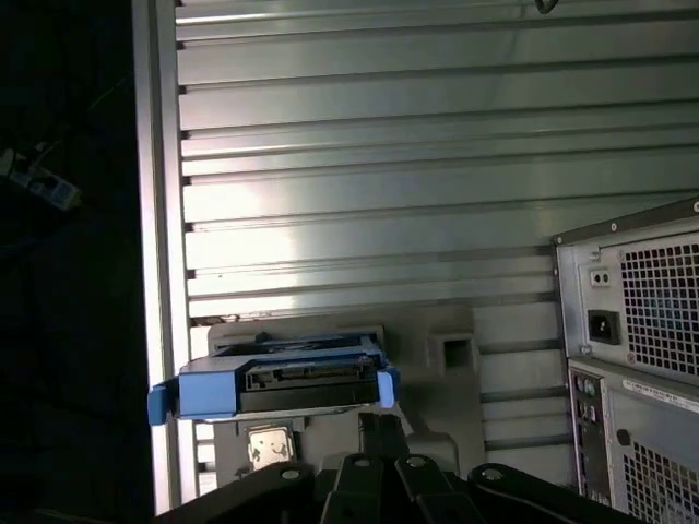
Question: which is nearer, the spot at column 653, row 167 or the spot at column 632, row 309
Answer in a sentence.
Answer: In the comparison between the spot at column 653, row 167 and the spot at column 632, row 309, the closer to the camera is the spot at column 632, row 309.

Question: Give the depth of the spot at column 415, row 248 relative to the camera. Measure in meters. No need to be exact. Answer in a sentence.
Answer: Seen from the camera, the spot at column 415, row 248 lies at a depth of 0.36 meters.

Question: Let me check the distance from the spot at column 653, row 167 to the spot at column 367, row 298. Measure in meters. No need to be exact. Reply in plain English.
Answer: Straight-line distance, the spot at column 653, row 167 to the spot at column 367, row 298: 0.27 meters.

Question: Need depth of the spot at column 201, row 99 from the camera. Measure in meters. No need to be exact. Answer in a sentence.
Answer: The spot at column 201, row 99 is at a depth of 0.37 meters.

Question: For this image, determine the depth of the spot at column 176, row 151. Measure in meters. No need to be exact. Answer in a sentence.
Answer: From the viewpoint of this photo, the spot at column 176, row 151 is 0.36 meters away.

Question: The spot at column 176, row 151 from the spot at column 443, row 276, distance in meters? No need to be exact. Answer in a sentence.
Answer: The real-world distance between the spot at column 176, row 151 and the spot at column 443, row 276 is approximately 0.25 meters.

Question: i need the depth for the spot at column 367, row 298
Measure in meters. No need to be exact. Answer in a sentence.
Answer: Seen from the camera, the spot at column 367, row 298 lies at a depth of 0.36 meters.

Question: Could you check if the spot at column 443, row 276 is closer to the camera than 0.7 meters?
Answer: yes

